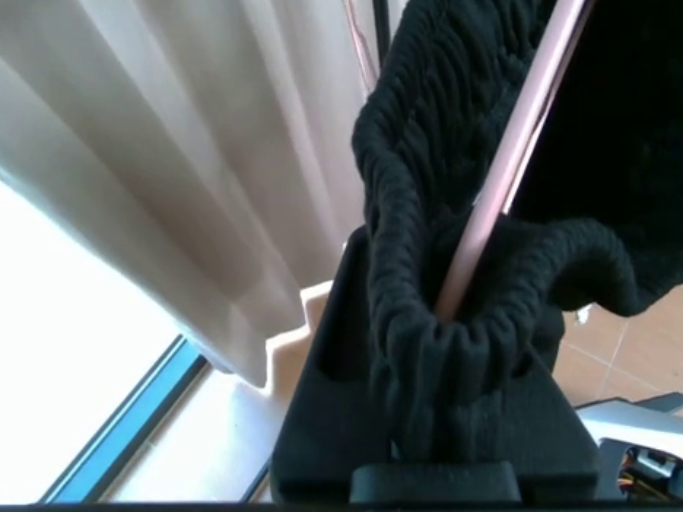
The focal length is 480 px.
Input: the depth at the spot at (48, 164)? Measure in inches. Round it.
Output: 23 in.
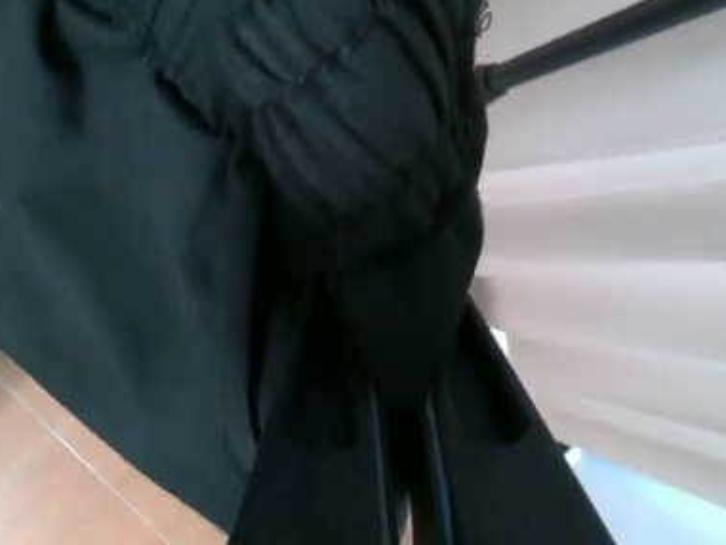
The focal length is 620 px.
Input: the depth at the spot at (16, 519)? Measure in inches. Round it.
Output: 41 in.
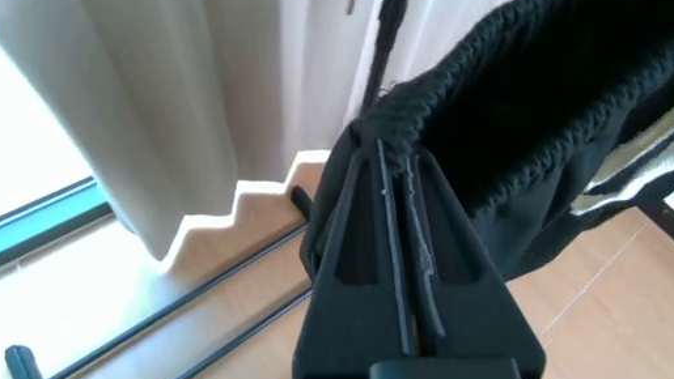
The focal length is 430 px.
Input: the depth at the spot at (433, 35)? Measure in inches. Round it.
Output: 37 in.
